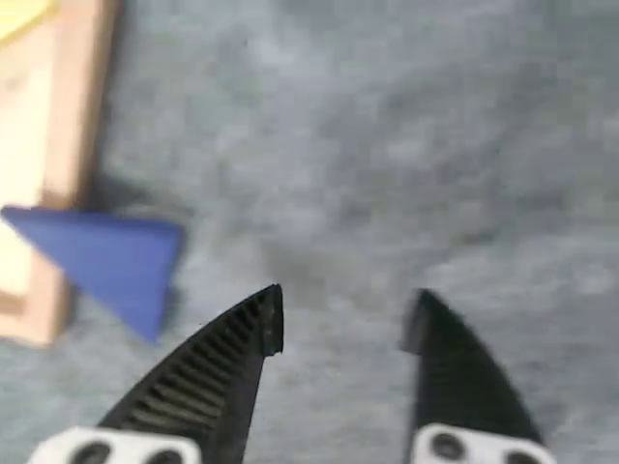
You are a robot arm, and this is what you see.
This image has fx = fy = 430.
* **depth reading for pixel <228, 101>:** 13 centimeters
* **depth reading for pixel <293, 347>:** 17 centimeters
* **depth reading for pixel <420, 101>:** 13 centimeters
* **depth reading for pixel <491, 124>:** 13 centimeters
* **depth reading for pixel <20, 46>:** 11 centimeters
